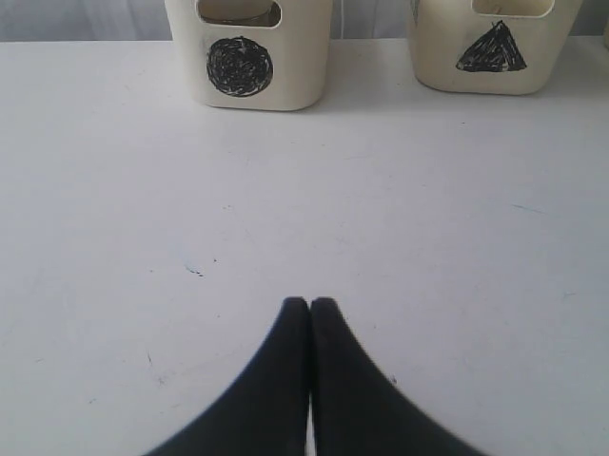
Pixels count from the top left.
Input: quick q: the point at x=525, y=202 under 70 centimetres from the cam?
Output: yes
